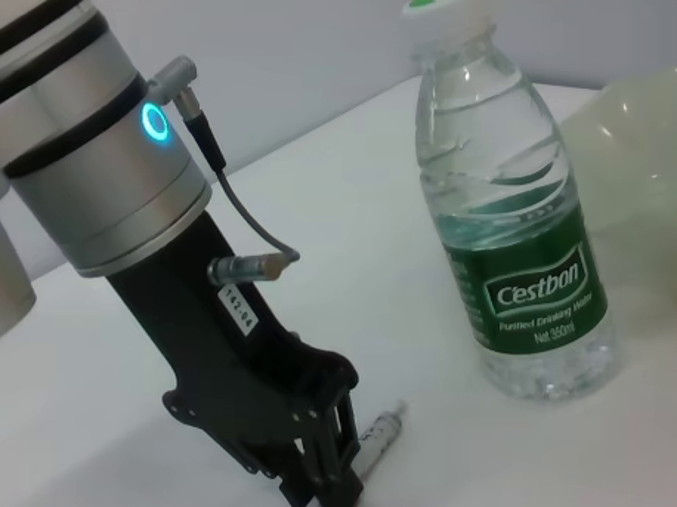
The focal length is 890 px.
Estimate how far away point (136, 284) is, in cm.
30.5
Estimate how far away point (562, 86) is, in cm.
72.6
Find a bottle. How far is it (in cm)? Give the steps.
Pixel: (498, 189)
Opposite edges: (432, 216), (570, 172)
Size in the image = sqrt((570 - 432)^2 + (216 - 172)^2) = 145 px
True size ≈ 5.6 cm
Depth = focal length * true size / size in the image = 890 * 5.6 / 145 = 34.4 cm
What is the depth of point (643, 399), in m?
0.370
